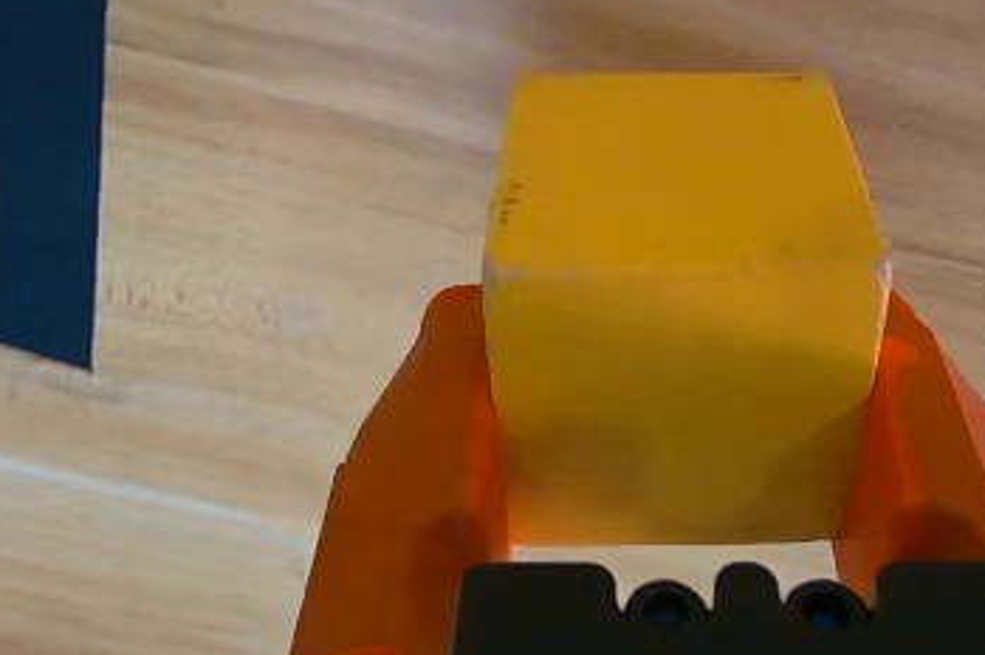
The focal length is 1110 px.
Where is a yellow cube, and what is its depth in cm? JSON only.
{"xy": [687, 263], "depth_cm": 10.8}
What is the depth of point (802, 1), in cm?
16.4
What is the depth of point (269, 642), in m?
0.245
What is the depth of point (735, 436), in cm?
12.0
